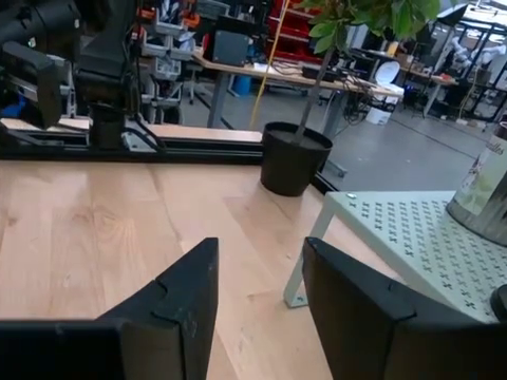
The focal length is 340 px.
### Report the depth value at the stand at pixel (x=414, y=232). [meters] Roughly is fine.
0.27 m

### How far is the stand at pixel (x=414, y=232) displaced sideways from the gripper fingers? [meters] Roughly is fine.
Right by 0.14 m

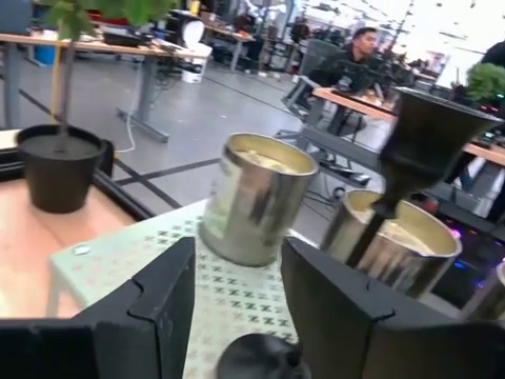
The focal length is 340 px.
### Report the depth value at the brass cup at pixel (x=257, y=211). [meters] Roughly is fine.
0.25 m

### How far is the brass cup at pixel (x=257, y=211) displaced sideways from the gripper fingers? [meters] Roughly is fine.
Right by 0.03 m

